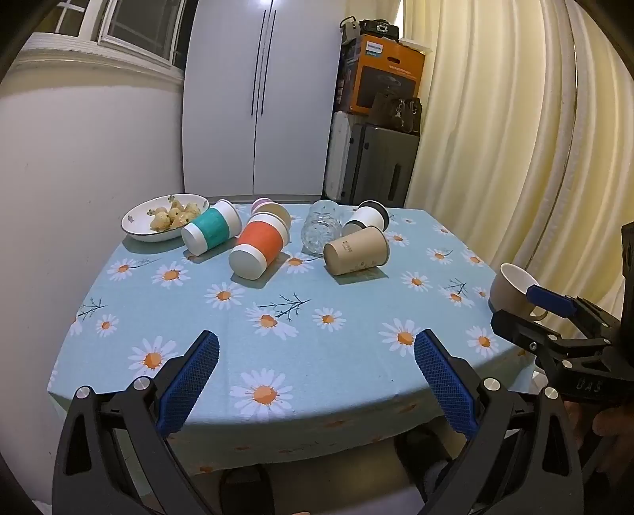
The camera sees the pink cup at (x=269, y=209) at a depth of four hundred eleven millimetres.
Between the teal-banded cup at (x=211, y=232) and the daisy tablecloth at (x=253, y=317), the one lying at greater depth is the teal-banded cup.
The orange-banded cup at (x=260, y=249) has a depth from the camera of three hundred thirty-four millimetres.
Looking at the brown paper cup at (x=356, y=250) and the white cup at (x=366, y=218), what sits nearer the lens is the brown paper cup.
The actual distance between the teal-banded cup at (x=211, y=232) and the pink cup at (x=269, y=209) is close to one hundred seven millimetres.
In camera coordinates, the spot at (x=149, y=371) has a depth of two hundred one millimetres.
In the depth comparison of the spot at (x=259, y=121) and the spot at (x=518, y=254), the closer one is the spot at (x=518, y=254).
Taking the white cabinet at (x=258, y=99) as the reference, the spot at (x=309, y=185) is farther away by four hundred fifty millimetres.
